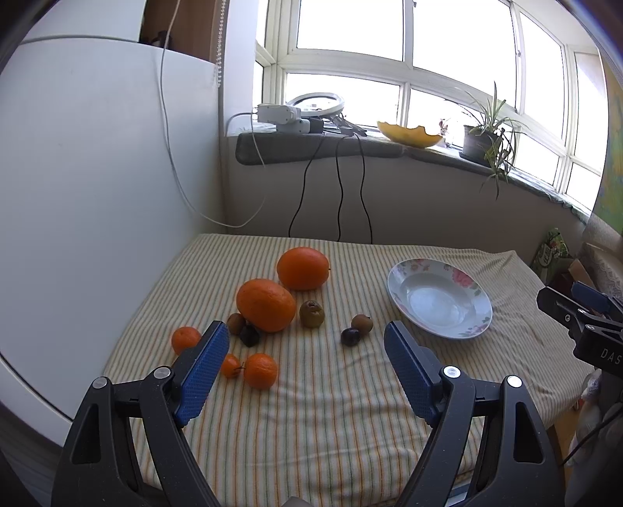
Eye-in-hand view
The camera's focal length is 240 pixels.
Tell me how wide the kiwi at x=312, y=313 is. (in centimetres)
About 3.3 centimetres, judging by the image.
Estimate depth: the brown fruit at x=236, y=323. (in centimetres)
Looks like 27.8 centimetres.
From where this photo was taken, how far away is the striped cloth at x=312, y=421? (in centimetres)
Close to 19.3 centimetres.
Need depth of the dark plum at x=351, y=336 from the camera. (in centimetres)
About 26.9 centimetres from the camera.
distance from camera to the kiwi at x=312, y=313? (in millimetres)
294 millimetres.
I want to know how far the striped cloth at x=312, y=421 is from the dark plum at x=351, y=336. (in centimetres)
Estimated: 11.1 centimetres.
